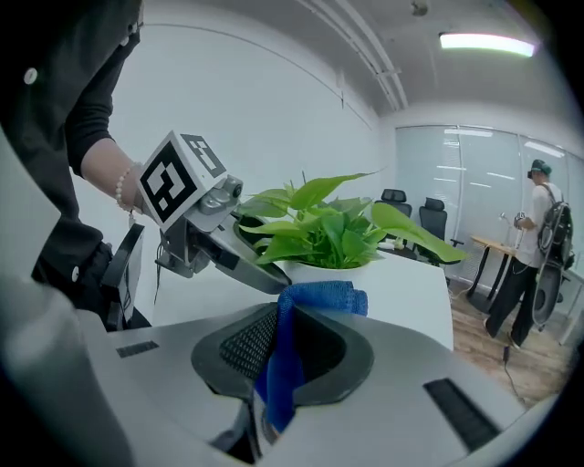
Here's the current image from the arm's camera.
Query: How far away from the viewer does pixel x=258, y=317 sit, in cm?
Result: 8.3 centimetres
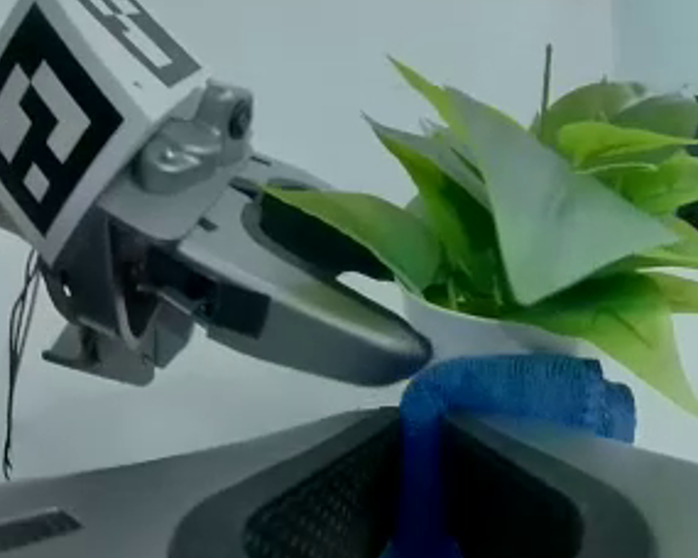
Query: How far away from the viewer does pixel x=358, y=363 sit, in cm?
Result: 11.9 centimetres
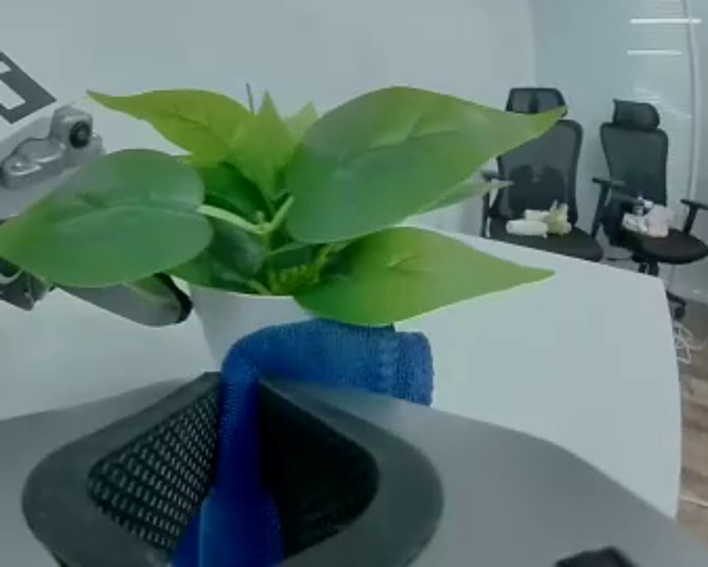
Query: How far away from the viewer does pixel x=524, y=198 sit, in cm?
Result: 172.6 centimetres
